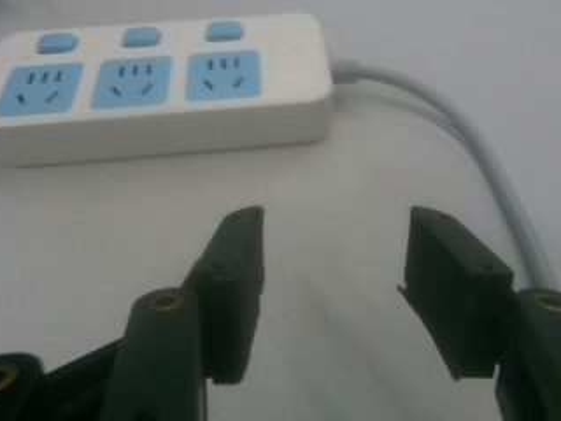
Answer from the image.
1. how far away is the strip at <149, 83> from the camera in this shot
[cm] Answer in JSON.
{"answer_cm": 18.0}
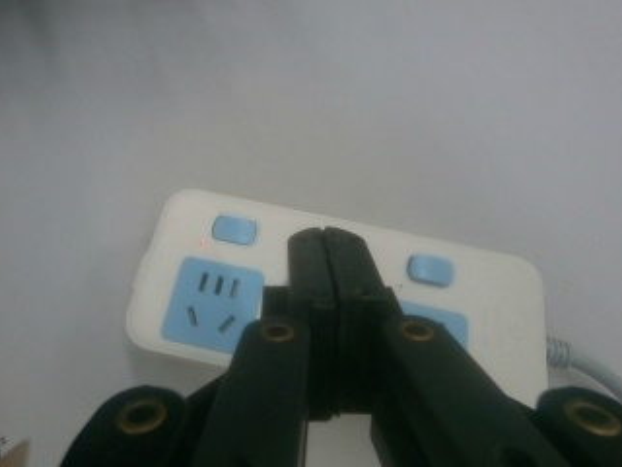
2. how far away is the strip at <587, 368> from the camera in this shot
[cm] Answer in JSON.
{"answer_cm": 19.1}
